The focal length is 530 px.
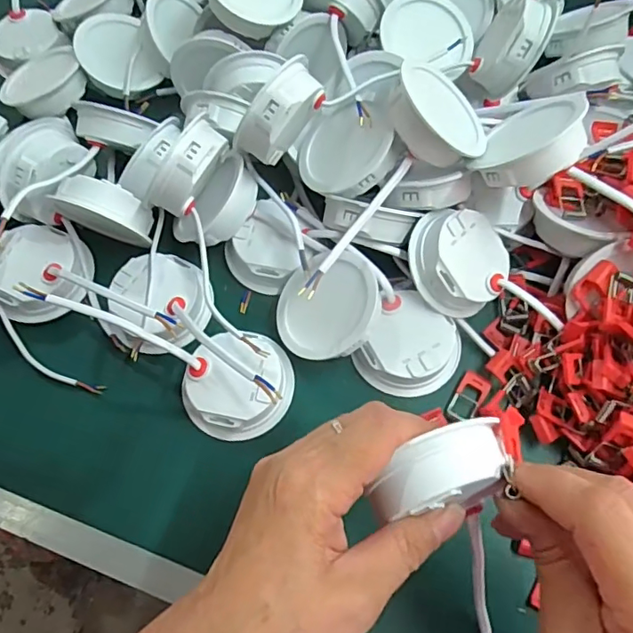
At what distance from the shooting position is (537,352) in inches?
13.41

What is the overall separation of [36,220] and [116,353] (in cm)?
11.1

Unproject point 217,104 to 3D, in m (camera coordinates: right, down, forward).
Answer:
(-0.068, -0.145, 0.365)

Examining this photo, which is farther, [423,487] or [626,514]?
[423,487]

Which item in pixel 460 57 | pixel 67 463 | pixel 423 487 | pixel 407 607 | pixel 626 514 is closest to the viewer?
pixel 626 514

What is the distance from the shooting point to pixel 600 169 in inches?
13.82

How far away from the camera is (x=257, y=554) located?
0.637 feet

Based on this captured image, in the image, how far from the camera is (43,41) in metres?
0.452

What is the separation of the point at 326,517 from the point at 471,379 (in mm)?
182

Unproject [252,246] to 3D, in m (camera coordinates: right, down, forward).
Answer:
(-0.044, -0.048, 0.368)

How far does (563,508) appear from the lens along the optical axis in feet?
0.605

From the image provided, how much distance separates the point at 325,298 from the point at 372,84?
5.61 inches

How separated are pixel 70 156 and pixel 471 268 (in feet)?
0.916

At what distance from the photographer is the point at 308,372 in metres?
0.353

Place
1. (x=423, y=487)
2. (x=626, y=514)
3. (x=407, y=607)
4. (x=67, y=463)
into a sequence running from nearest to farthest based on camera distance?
(x=626, y=514) → (x=423, y=487) → (x=407, y=607) → (x=67, y=463)

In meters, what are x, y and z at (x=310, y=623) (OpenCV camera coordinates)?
(-0.002, 0.108, 0.188)

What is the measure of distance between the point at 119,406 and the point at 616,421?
0.993 feet

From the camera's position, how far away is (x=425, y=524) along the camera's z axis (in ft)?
0.710

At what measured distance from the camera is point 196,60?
0.406 m

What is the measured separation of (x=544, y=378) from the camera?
345mm

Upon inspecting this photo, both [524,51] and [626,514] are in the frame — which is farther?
[524,51]

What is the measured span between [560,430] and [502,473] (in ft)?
0.425

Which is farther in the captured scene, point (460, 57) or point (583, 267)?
point (460, 57)
